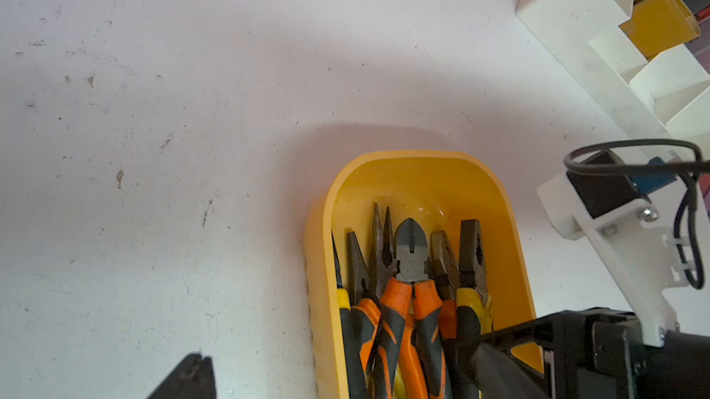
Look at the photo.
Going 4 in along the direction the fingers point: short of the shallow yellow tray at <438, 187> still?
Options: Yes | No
Yes
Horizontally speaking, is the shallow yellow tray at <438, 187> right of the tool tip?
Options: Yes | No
Yes
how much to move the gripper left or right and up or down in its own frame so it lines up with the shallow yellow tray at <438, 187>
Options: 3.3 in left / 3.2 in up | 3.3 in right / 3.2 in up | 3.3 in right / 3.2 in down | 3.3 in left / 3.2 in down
3.3 in right / 3.2 in down
